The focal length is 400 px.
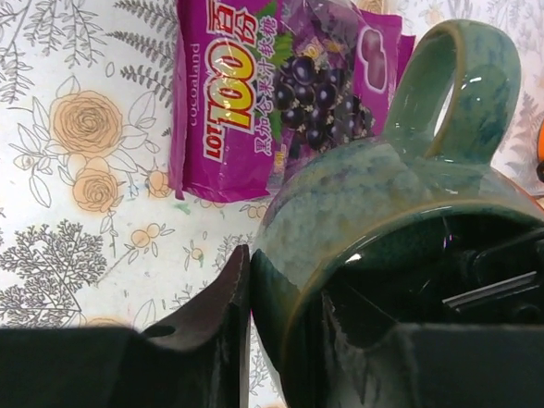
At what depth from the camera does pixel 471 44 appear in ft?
0.34

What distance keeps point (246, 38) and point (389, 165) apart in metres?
0.13

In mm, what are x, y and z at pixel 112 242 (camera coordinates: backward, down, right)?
(-266, 26, -105)

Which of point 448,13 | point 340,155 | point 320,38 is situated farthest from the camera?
point 448,13

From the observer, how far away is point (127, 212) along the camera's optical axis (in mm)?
266

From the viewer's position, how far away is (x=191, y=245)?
11.48 inches

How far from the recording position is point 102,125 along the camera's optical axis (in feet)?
0.82

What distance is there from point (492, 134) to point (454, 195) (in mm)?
25

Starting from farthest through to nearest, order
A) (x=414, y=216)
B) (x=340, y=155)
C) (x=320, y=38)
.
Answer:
1. (x=320, y=38)
2. (x=340, y=155)
3. (x=414, y=216)

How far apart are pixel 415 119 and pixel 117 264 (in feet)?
0.72

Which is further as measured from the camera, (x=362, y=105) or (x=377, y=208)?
(x=362, y=105)

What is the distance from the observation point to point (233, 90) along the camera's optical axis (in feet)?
0.69

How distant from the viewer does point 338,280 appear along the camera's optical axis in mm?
110

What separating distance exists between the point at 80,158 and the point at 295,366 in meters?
0.20

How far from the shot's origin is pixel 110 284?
270 mm

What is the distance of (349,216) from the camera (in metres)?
0.10

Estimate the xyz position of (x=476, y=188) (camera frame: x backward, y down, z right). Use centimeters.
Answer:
(-10.5, -0.4, 5.5)

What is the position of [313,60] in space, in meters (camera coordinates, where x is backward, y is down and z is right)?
(-0.228, -0.082, 0.024)

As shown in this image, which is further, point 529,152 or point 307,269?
point 529,152

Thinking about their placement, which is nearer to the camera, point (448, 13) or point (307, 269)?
point (307, 269)

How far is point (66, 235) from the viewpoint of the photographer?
0.25 meters

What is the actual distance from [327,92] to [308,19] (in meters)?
0.04

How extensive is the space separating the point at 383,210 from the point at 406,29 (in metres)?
0.30
